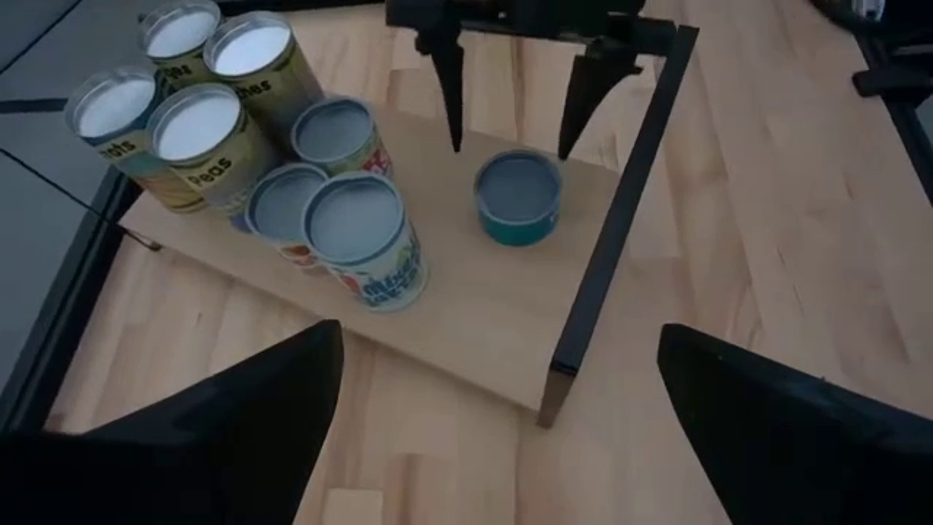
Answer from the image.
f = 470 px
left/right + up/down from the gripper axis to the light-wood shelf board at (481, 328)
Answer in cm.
left: 0.3 centimeters, then down: 9.6 centimeters
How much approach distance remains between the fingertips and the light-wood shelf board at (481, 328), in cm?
around 19.7 centimeters
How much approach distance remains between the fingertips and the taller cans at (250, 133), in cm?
around 24.0 centimeters
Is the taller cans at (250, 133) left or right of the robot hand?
left
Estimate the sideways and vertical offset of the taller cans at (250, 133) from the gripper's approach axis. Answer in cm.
left: 16.3 centimeters, then up: 3.2 centimeters
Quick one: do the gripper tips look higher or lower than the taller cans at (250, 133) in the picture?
lower
